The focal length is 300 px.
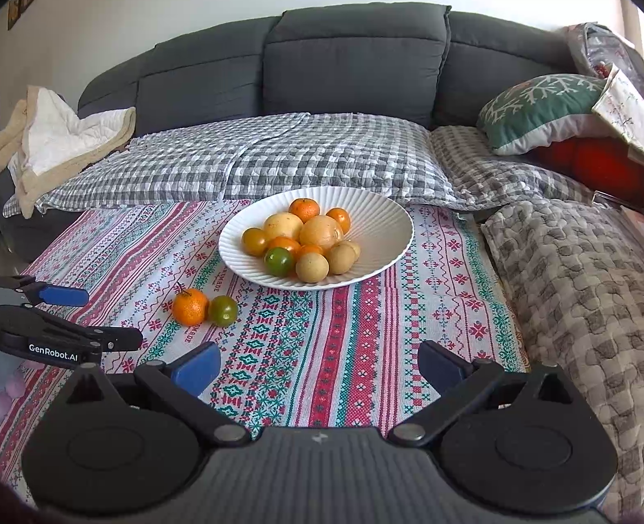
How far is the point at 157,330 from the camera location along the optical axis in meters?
0.27

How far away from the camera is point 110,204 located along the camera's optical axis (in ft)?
1.78

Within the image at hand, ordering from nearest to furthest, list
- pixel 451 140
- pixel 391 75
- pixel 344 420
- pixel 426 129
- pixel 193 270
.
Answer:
1. pixel 344 420
2. pixel 193 270
3. pixel 451 140
4. pixel 391 75
5. pixel 426 129

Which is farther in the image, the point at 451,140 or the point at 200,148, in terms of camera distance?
the point at 451,140

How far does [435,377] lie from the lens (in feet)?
0.34

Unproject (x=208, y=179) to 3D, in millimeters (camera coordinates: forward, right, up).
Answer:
(485, -194, 142)

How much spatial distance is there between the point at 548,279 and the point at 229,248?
0.33 m

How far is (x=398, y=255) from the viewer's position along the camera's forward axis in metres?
0.27

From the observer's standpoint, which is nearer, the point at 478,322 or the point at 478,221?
the point at 478,322

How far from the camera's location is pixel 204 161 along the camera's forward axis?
507 millimetres

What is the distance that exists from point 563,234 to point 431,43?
2.427 ft

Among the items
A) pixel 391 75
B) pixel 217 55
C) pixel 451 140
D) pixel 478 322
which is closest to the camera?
pixel 478 322

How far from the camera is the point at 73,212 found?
0.59m

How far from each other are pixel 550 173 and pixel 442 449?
0.49m

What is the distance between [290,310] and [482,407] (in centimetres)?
22.9

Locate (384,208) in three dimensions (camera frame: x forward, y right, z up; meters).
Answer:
(0.363, 0.076, 0.065)

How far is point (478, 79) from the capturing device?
2.236ft

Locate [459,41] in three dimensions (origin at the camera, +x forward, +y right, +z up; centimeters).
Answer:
(67.6, 41.7, 67.3)

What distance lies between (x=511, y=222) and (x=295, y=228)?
259 millimetres

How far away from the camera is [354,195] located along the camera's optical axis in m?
0.40

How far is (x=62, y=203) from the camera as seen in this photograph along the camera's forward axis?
621 millimetres

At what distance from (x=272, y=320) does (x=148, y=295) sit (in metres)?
0.16
